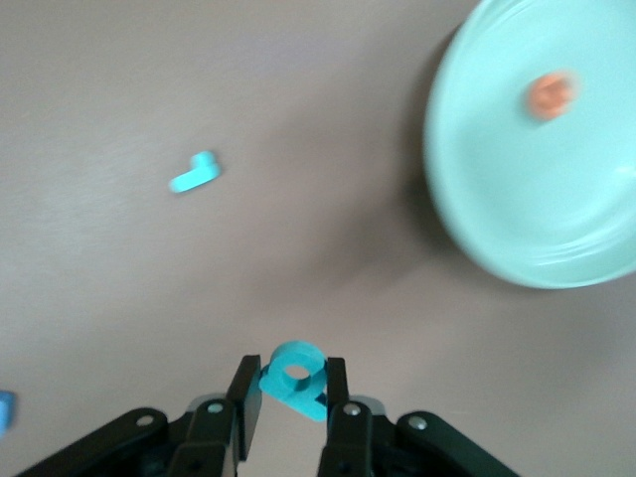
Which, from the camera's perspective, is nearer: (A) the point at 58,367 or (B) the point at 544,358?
(A) the point at 58,367

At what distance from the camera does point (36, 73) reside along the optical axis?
8.18 inches

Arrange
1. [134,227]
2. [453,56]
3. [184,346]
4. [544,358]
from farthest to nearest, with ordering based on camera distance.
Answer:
1. [544,358]
2. [184,346]
3. [134,227]
4. [453,56]

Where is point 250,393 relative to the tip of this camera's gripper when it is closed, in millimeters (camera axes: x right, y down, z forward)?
(-14, -5, -26)

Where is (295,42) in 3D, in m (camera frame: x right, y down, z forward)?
(-0.014, -0.113, 0.217)

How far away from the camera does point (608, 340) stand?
0.289 metres

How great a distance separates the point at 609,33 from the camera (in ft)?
0.751

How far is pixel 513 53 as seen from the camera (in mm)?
225

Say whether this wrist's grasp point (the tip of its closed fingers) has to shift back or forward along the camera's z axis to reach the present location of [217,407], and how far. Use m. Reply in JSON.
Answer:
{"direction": "back", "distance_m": 0.047}

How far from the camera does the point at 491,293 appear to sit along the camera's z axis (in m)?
0.269

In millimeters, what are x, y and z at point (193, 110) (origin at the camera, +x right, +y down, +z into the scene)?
(-73, -75, 221)

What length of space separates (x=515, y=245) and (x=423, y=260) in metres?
0.061

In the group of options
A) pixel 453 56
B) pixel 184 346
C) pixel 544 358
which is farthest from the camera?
pixel 544 358

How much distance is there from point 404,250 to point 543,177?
101 millimetres

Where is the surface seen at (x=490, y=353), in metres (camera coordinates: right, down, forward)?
(0.125, 0.083, 0.281)

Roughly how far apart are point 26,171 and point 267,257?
14.7cm

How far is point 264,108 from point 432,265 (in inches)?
5.82

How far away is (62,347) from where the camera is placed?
247 mm

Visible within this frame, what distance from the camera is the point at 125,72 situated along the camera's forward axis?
212 mm

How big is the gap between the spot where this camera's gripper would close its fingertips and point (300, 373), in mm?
45

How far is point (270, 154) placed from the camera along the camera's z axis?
0.758 feet

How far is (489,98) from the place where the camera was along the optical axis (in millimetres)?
231

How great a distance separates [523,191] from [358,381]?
0.562ft

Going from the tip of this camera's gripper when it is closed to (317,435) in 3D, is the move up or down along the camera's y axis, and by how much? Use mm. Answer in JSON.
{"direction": "down", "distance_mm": 85}

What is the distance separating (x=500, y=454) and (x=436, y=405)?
0.076 metres

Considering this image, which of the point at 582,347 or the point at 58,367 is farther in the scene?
the point at 582,347

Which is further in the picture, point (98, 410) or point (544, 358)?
point (544, 358)
